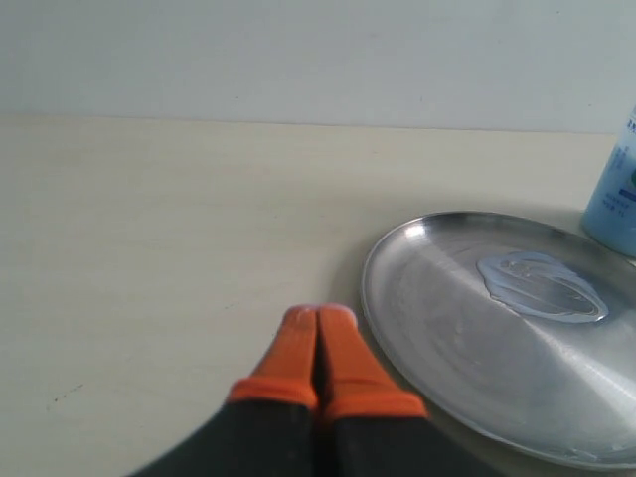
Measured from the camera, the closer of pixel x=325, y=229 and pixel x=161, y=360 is pixel x=161, y=360.
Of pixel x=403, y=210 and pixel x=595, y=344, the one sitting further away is pixel x=403, y=210.
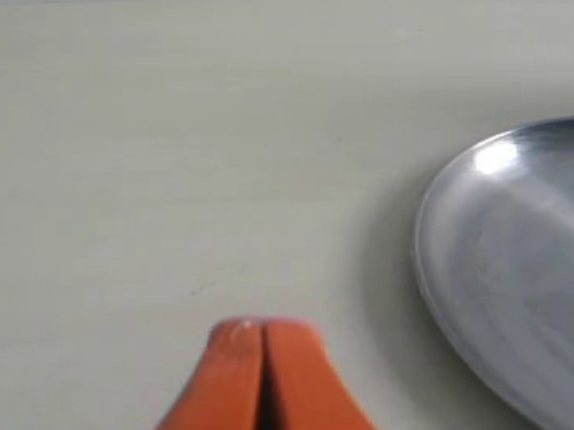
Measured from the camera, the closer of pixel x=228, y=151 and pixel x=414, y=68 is pixel x=228, y=151.
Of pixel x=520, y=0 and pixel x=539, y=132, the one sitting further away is pixel x=520, y=0.
